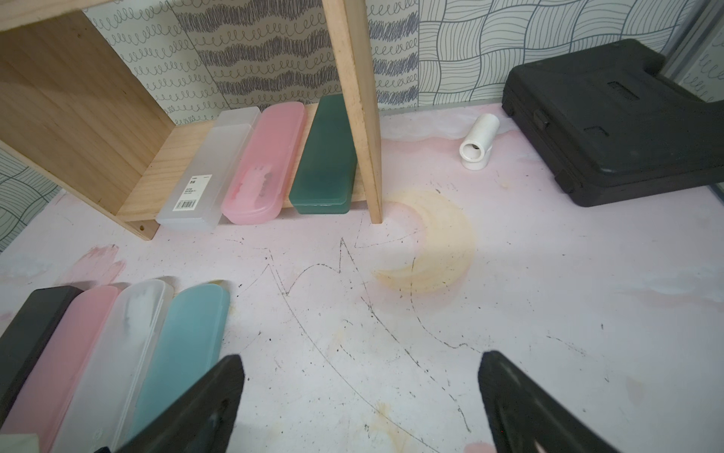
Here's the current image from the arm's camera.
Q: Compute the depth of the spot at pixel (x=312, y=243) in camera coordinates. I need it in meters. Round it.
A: About 0.36 m
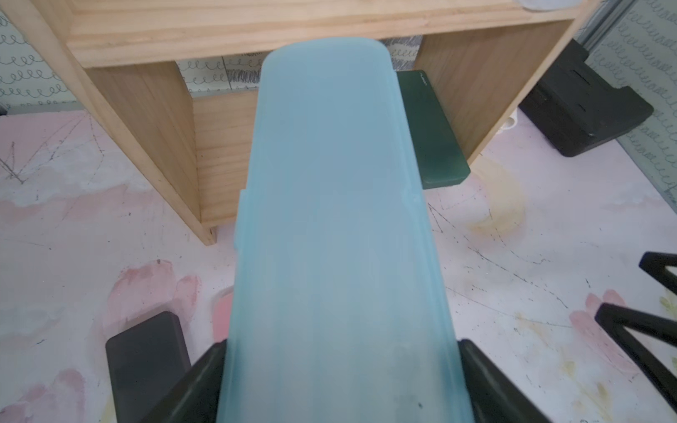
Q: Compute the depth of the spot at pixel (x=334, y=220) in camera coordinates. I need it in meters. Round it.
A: About 0.12 m
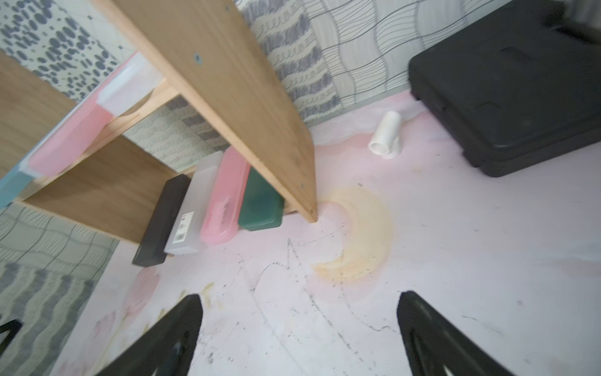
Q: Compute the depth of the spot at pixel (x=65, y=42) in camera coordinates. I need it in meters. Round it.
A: About 0.45 m
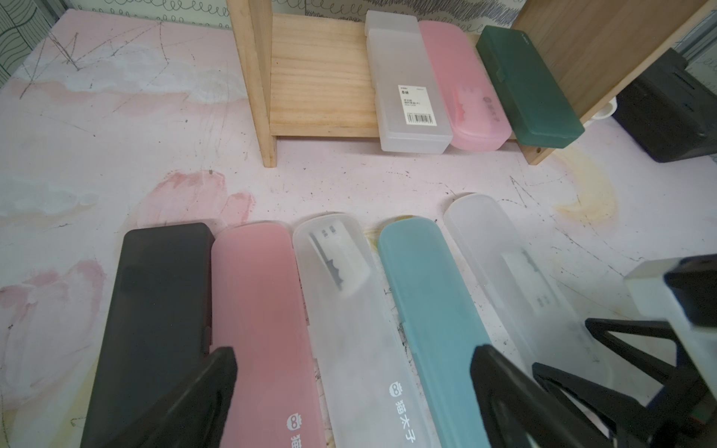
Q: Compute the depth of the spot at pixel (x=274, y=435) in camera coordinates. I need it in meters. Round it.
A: About 0.18 m
